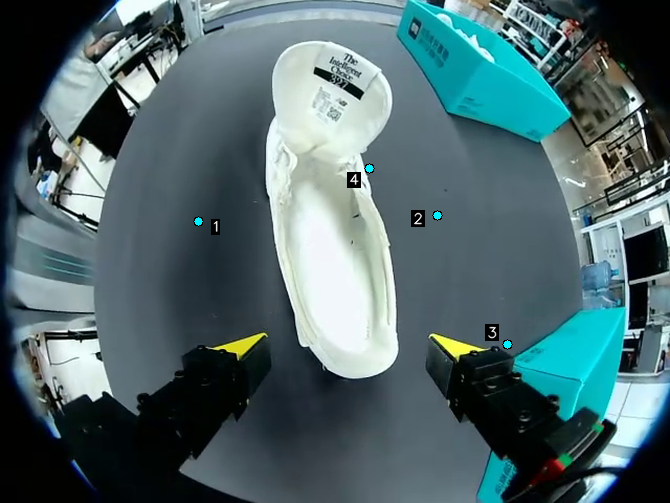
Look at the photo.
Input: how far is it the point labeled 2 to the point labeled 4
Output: 103 mm.
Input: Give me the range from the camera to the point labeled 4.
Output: 257 mm.
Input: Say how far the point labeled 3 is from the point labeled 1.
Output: 445 mm.
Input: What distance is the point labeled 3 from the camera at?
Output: 239 mm.
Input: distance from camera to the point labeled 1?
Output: 221 mm.
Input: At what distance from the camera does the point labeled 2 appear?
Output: 256 mm.
